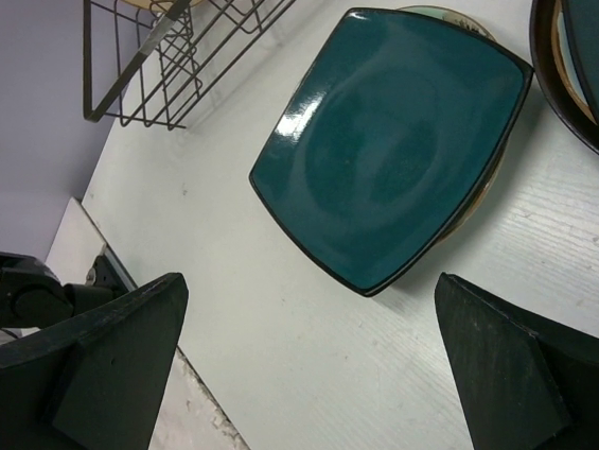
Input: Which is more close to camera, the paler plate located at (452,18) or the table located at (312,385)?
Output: The paler plate.
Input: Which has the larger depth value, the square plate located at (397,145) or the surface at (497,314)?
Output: The square plate located at (397,145).
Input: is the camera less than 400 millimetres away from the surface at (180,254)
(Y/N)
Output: N.
